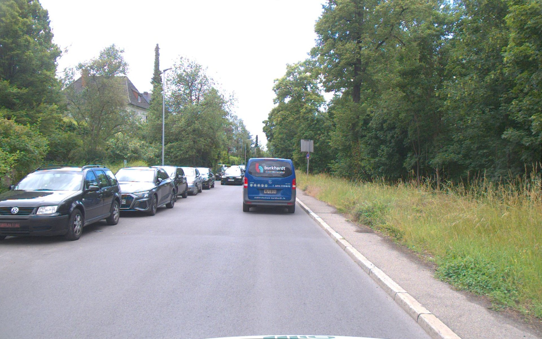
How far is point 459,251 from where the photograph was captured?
723cm

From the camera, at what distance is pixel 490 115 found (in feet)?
68.0

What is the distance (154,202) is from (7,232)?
223 inches

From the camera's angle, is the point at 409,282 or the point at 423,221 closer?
the point at 409,282

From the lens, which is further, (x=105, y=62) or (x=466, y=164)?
(x=105, y=62)

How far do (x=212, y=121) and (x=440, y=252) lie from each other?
49666mm

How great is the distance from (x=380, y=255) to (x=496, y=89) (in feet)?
45.5

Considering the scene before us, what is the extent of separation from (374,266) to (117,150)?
44989mm

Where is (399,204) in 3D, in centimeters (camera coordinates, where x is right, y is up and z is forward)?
(341, -100, 1259)

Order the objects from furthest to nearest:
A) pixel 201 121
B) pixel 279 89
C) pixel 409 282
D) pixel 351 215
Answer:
pixel 279 89, pixel 201 121, pixel 351 215, pixel 409 282

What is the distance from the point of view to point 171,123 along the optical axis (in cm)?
4961

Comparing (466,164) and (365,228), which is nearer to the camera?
(365,228)

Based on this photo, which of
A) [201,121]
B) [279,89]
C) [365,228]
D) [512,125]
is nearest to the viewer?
[365,228]

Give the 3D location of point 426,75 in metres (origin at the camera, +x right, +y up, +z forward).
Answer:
(10.30, 5.91, 31.02)

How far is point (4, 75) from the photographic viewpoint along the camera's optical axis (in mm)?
24191

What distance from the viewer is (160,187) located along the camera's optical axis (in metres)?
14.9

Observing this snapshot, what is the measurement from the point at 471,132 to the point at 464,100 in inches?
52.3

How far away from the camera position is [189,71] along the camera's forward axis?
5099 centimetres

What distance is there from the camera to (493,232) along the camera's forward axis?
709 cm

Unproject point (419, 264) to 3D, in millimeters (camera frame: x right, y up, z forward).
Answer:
(2311, -1490, 7305)

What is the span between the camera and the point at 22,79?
27.1m

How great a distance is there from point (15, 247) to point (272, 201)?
8.09 m

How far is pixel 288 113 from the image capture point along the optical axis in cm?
5790
